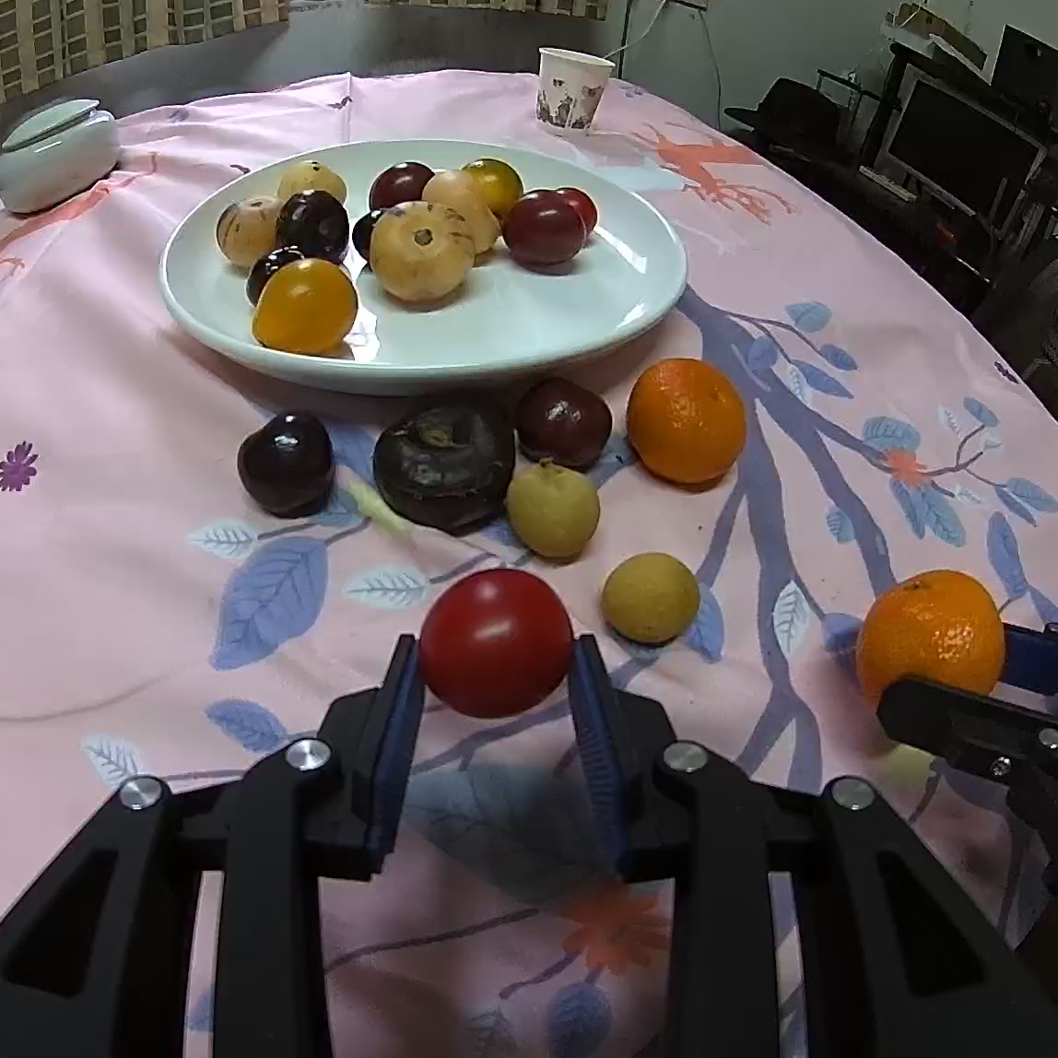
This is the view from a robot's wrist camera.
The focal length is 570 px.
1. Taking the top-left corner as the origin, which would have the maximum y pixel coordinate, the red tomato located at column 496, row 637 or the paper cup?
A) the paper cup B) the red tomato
B
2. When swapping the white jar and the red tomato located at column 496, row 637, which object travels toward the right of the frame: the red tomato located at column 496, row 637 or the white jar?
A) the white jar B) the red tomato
A
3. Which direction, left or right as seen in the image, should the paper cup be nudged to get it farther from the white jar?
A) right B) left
A
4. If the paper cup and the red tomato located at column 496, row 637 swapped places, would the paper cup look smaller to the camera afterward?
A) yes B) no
B
